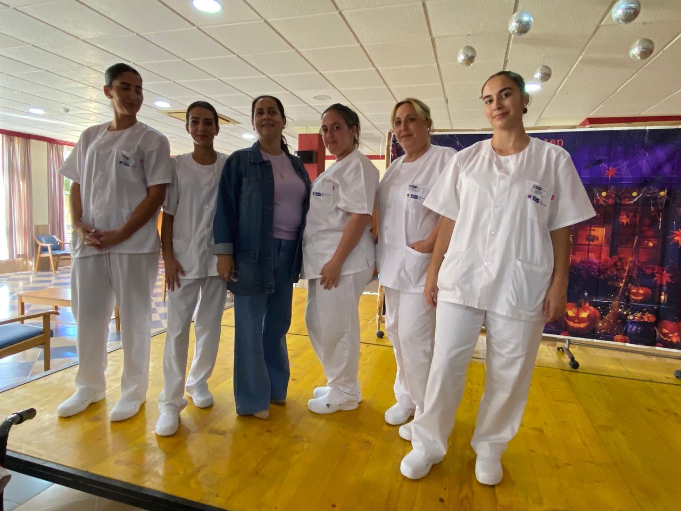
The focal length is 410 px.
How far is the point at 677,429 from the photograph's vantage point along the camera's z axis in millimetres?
2051

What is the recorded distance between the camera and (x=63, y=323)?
4977 millimetres

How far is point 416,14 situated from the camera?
3.53m

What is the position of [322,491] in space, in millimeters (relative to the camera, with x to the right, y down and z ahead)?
(-66, 874, 1530)

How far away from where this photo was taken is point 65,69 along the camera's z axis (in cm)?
523

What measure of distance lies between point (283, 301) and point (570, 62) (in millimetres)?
4286

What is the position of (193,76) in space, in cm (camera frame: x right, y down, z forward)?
(-189, -231, 534)

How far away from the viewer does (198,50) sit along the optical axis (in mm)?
4477

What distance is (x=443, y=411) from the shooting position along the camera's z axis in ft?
5.19

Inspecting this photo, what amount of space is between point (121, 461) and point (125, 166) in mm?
1272

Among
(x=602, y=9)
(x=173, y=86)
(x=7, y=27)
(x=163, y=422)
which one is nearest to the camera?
(x=163, y=422)

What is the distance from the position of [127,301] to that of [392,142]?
2327 mm

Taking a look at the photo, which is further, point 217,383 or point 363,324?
point 363,324

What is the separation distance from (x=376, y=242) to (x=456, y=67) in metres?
3.56

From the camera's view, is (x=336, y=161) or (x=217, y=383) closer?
(x=336, y=161)

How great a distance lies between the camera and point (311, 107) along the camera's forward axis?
680 cm

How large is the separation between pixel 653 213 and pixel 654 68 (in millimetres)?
2657

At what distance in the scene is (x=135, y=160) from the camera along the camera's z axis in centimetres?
193

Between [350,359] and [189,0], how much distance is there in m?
3.24

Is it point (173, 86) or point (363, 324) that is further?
point (173, 86)

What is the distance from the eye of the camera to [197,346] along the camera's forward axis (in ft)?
7.04

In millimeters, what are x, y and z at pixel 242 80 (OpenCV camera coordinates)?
(-1286, -2302, 5441)

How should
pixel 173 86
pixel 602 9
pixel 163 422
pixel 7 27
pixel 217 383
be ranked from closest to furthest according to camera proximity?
pixel 163 422, pixel 217 383, pixel 602 9, pixel 7 27, pixel 173 86
